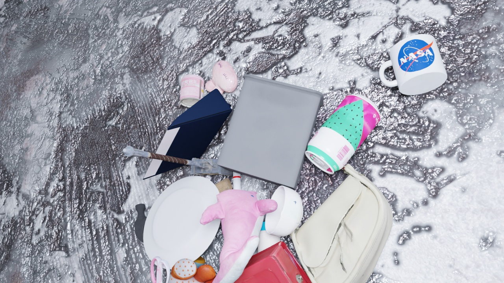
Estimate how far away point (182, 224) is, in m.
0.895
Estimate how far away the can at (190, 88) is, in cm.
104.1
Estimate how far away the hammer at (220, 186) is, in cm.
95.7
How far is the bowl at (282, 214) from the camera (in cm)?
76.4
